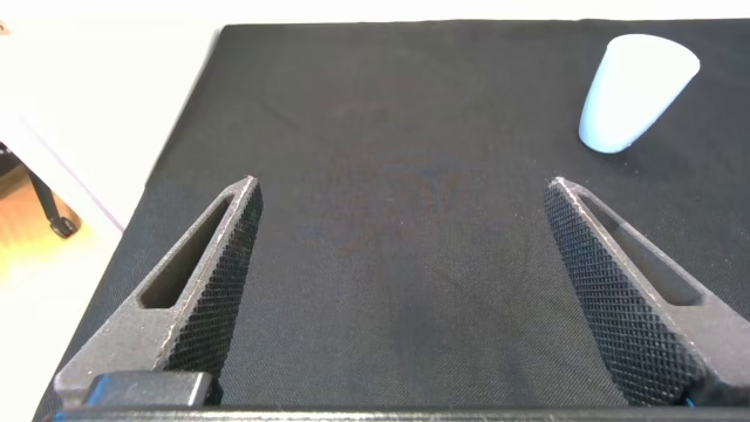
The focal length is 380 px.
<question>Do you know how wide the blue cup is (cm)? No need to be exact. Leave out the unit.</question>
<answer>7</answer>
